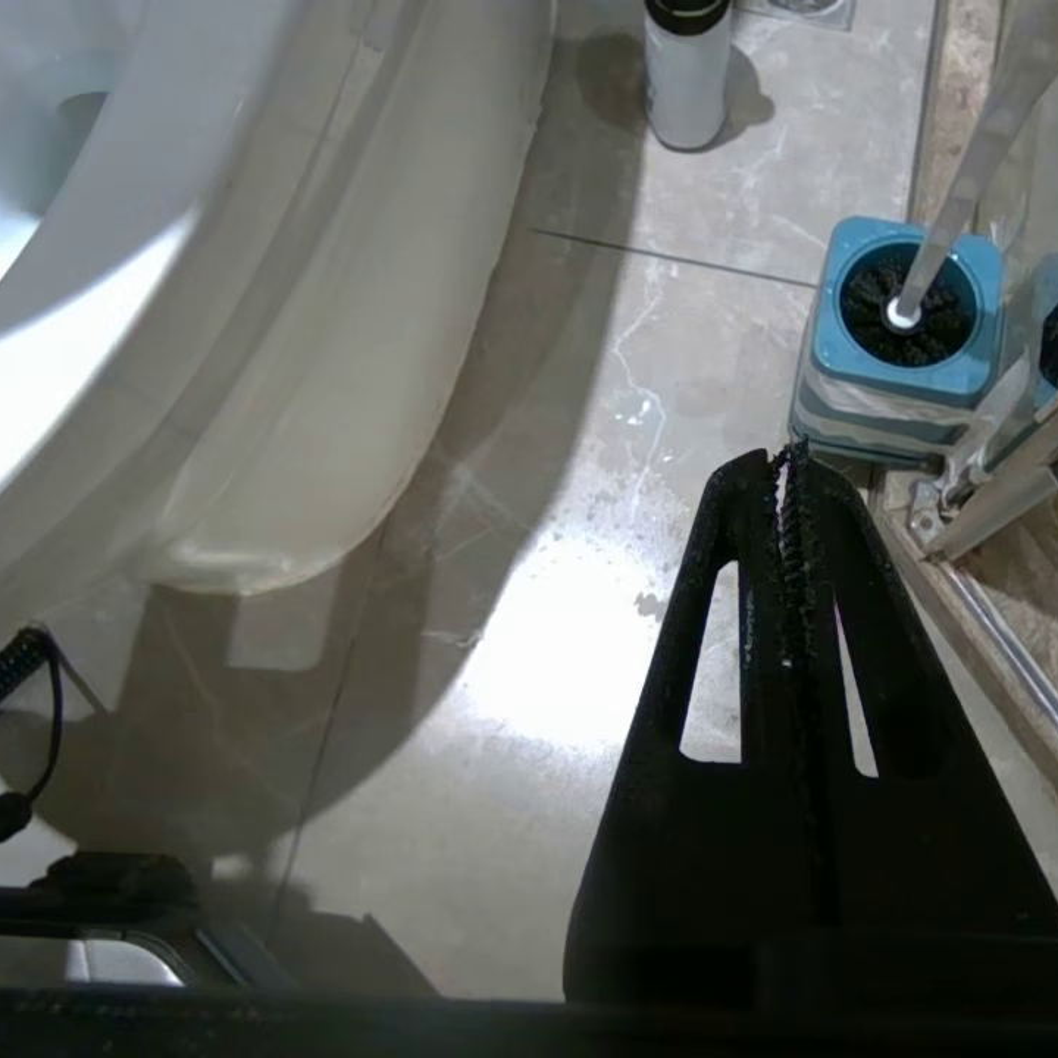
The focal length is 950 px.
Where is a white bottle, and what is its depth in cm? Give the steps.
Pixel: (688, 127)
Edge pixels: (647, 74), (726, 74)
Size in pixels = 726 - 647 = 79 px
Real size ≈ 5.5 cm
Depth = focal length · real size / size in pixels = 950 · 5.5 / 79 = 66.1 cm
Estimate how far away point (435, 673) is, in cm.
64.7
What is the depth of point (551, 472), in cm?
67.6
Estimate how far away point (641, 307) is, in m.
0.702
